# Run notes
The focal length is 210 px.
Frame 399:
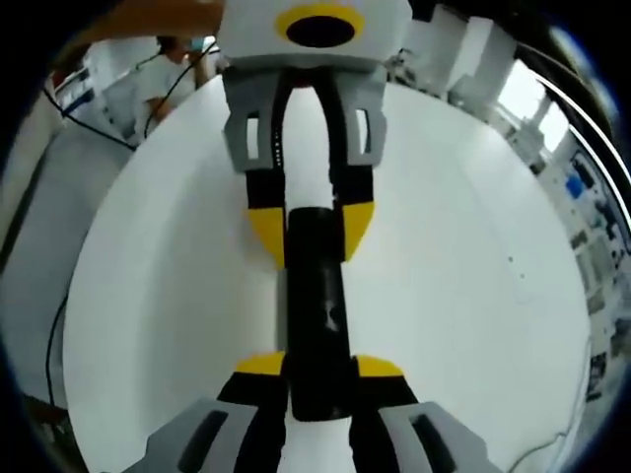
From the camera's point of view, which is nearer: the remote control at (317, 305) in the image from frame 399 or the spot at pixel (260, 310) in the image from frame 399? remote control at (317, 305) in the image from frame 399
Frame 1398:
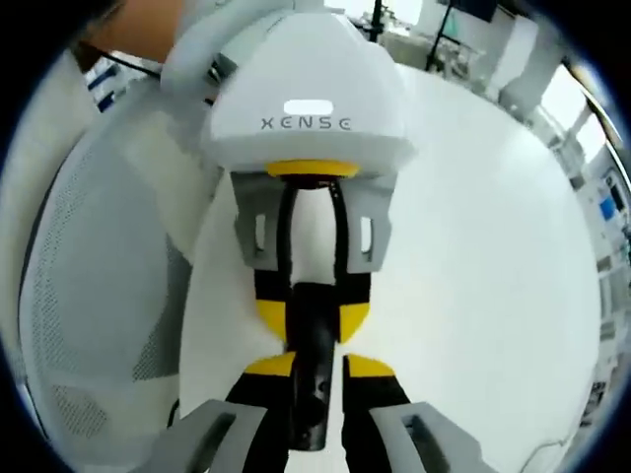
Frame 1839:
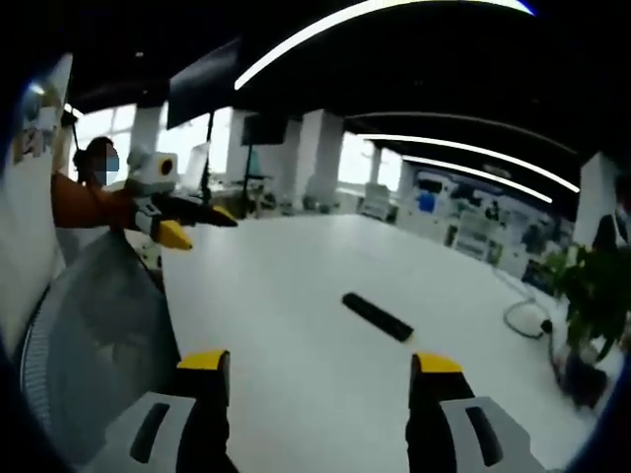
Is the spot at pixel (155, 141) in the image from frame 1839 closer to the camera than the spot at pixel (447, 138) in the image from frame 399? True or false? False
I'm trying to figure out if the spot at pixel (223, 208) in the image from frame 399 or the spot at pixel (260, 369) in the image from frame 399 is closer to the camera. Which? spot at pixel (260, 369) in the image from frame 399
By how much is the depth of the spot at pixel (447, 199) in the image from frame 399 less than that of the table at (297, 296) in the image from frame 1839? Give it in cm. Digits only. 16.8
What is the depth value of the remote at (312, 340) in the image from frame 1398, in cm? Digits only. 15.2
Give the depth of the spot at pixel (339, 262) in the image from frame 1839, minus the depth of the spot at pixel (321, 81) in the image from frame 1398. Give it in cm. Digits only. 54.9
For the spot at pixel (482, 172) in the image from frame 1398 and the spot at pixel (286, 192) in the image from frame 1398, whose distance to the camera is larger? spot at pixel (482, 172) in the image from frame 1398
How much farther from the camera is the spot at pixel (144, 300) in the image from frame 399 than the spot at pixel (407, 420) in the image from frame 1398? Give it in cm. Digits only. 9.0
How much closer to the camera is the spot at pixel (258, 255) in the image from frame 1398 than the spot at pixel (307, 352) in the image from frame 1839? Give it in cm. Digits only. 14.6
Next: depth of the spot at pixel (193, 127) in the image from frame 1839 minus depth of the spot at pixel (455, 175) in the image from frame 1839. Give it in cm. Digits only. -84.7
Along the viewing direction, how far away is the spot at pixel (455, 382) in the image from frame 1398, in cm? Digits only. 14.7
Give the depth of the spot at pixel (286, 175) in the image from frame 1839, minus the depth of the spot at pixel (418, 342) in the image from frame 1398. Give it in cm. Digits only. 394.6
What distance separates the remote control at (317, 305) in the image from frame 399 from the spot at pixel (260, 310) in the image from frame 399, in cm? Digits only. 5.2
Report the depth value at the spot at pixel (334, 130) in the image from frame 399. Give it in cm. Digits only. 10.6
